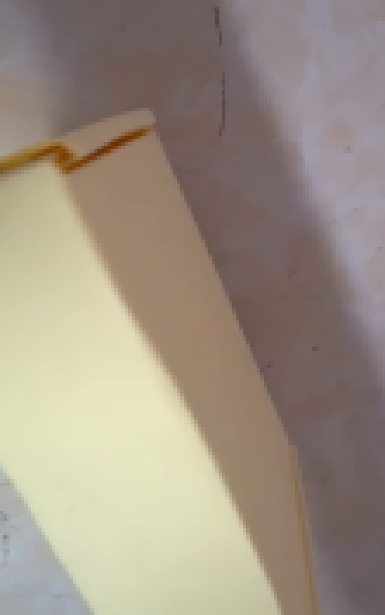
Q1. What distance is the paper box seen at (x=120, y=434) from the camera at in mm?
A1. ~113 mm.

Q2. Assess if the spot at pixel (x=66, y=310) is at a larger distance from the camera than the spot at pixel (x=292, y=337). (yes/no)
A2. No.

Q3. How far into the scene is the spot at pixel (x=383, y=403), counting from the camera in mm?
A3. ~256 mm.

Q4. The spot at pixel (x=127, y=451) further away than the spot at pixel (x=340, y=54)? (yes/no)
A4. No.

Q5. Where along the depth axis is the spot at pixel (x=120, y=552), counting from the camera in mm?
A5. ~126 mm.

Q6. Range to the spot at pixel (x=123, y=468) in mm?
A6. ~116 mm.

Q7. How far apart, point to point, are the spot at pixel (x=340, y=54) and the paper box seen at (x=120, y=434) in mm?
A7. ~173 mm.

